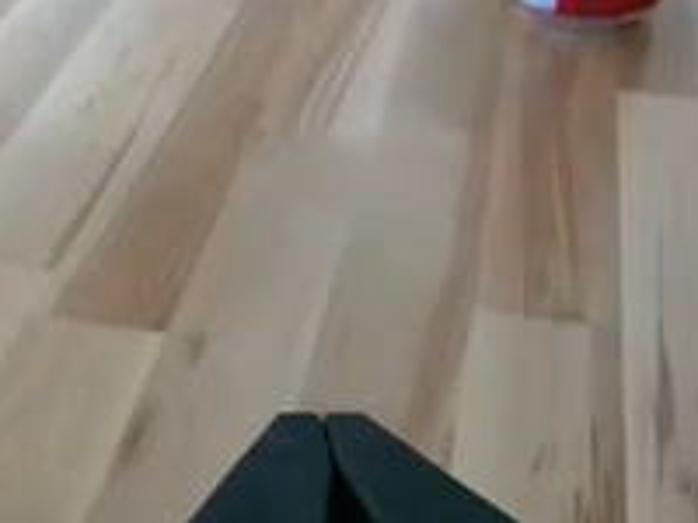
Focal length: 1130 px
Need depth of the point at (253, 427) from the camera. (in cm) Approximately 30.8 cm.
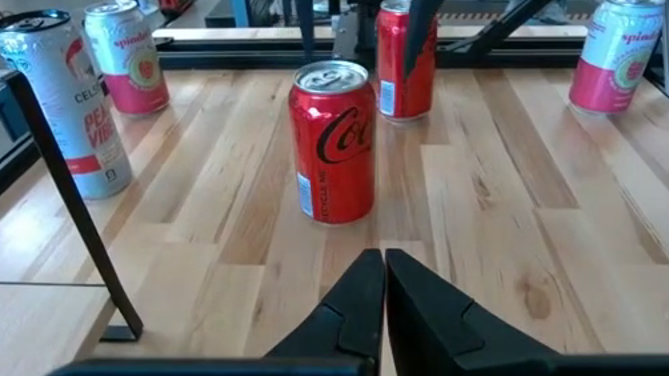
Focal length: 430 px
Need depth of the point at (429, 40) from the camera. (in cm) Approximately 44.9 cm.
